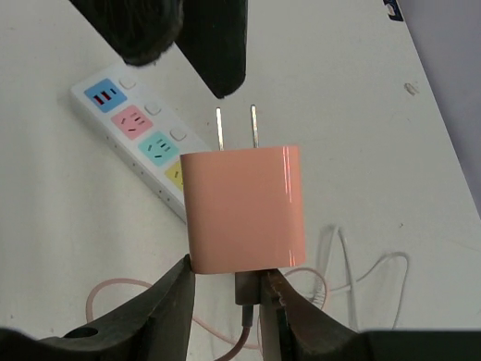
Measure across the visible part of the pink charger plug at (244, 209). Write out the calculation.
Real size ≈ 5.7 cm
Opposite edges: (239, 150), (252, 305)
Size in pixels = √((252 - 239)² + (305 - 150)²) = 156 px
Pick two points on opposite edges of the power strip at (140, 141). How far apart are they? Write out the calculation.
Real size ≈ 8.3 cm
Opposite edges: (123, 159), (172, 110)
Size in pixels = √((172 - 123)² + (159 - 110)²) = 69 px
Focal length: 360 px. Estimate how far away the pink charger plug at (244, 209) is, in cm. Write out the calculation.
Depth = focal length · real size / size in pixels = 360 · 5.7 / 156 = 13.2 cm
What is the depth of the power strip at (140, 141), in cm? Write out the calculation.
Depth = focal length · real size / size in pixels = 360 · 8.3 / 69 = 43.3 cm
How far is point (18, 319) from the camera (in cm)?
33.6
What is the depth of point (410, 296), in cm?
49.4
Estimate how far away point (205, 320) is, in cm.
39.4
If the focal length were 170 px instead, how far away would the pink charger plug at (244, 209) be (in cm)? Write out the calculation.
Depth = focal length · real size / size in pixels = 170 · 5.7 / 156 = 6.2 cm
